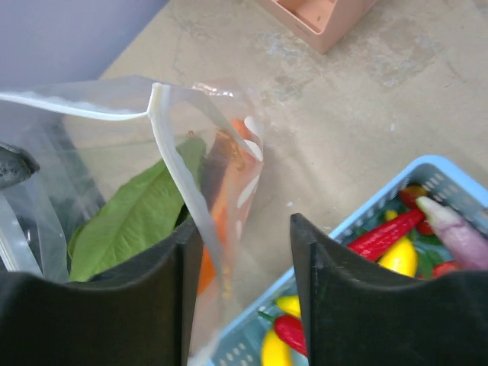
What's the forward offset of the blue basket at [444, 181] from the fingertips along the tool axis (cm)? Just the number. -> 8.5
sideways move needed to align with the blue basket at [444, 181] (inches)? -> right: 6.8
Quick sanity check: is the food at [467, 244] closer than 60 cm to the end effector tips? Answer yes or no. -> Yes.
